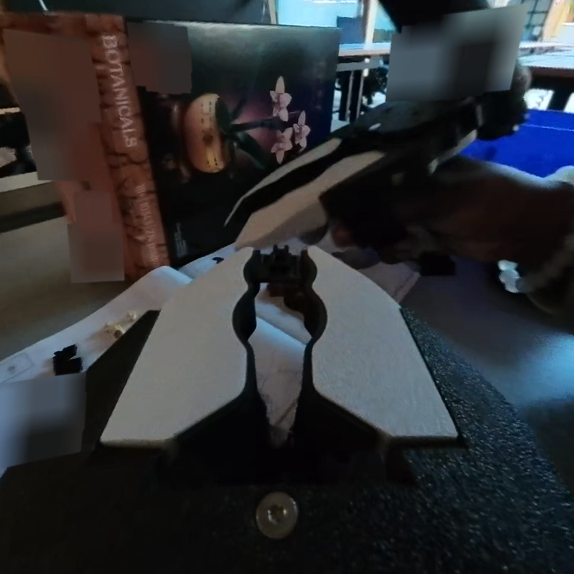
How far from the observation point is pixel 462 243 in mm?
220

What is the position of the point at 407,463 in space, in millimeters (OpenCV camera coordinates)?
(20, 30, 62)

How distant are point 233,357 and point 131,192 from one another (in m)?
0.22

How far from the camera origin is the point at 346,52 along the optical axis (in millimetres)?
2389

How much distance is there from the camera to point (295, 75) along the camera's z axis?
1.071ft

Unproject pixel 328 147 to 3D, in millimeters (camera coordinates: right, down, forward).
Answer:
(25, -90, 217)

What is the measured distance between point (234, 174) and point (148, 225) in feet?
0.32

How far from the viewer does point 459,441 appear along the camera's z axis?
0.213ft

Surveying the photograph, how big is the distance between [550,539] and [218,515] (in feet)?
0.16

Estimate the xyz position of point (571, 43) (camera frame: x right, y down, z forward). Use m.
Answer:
(3.817, -3.325, 4.657)

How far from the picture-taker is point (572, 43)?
15.281ft

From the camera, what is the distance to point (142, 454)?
6.2 cm

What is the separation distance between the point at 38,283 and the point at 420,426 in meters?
0.34

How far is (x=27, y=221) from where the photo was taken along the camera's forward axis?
38.7 centimetres

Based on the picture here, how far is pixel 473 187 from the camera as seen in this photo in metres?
0.20

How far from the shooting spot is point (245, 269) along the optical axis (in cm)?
11.2
